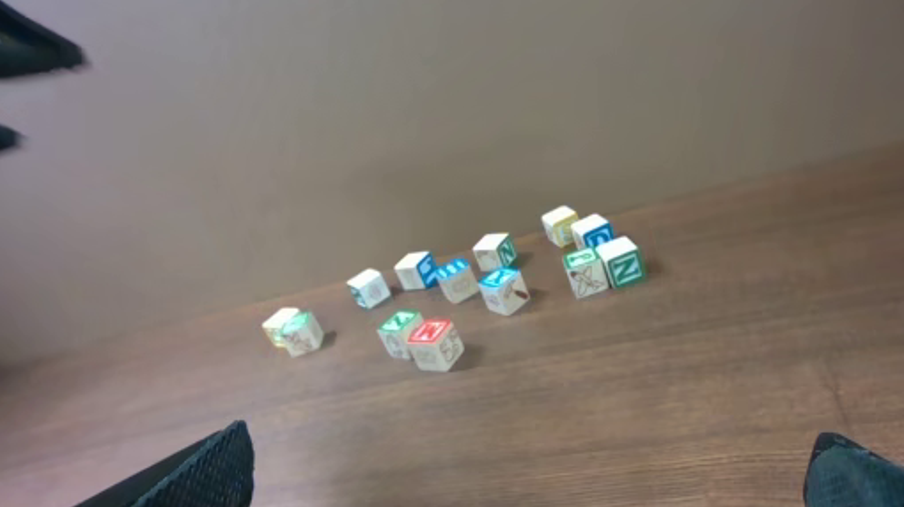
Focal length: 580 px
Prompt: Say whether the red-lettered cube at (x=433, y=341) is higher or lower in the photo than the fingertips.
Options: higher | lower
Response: higher

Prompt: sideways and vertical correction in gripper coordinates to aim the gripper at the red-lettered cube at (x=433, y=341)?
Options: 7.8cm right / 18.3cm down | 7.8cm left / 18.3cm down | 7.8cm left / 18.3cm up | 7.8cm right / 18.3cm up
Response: 7.8cm left / 18.3cm down

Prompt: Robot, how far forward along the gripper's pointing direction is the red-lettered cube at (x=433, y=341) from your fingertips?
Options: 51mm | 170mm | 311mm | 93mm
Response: 311mm

